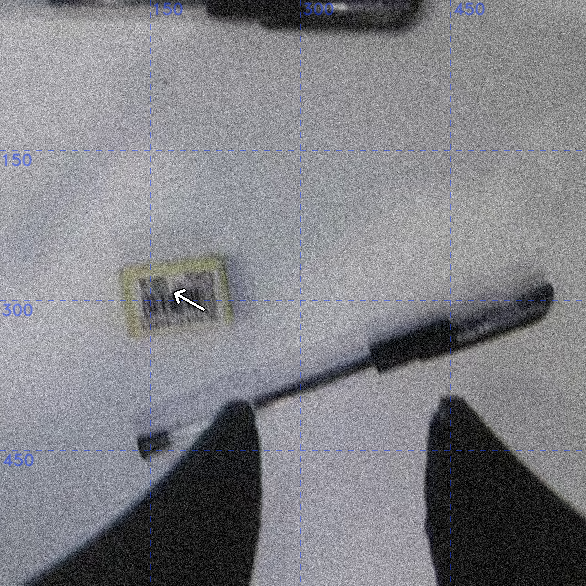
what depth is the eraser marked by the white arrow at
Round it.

0.21 m

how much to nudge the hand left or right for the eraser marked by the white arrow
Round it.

0.05 m left

